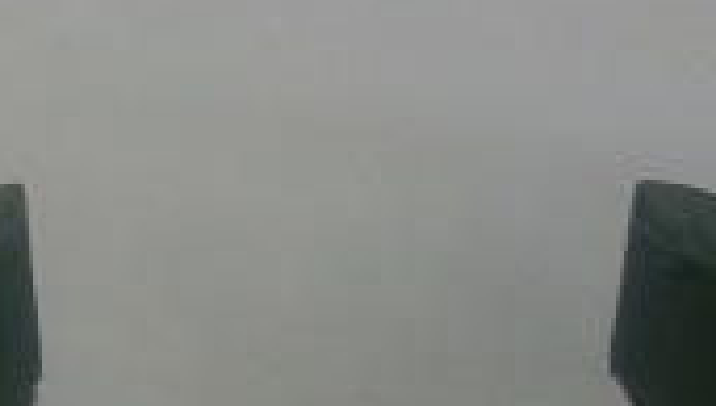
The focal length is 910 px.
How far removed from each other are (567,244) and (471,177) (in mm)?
23

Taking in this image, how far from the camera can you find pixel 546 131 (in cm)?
19.0

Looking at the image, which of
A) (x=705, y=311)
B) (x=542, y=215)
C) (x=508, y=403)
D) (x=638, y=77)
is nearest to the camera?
(x=705, y=311)

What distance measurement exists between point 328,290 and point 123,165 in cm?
5.3

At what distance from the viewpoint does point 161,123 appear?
194 mm

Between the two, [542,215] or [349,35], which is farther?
[349,35]

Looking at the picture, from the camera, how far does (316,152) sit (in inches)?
7.42

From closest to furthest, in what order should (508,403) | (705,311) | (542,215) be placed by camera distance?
(705,311), (508,403), (542,215)

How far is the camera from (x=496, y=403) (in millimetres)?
156

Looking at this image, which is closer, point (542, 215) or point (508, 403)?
point (508, 403)

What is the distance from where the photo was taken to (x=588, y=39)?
20.5 cm

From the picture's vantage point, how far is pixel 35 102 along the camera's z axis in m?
0.20

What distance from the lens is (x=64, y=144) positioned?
0.629ft

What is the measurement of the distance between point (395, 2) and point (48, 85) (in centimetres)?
8.1

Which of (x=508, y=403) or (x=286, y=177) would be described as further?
(x=286, y=177)

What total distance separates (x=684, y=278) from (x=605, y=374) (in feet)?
0.24

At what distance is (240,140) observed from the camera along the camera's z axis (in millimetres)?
191

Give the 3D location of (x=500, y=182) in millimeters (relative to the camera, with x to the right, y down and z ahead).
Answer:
(27, -4, 183)

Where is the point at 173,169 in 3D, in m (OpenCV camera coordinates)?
(-0.038, -0.007, 0.187)

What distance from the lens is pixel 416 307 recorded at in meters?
0.17

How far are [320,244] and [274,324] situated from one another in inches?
0.75

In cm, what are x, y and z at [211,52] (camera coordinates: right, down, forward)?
(-3.4, -3.4, 20.6)

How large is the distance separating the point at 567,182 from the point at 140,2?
0.11m
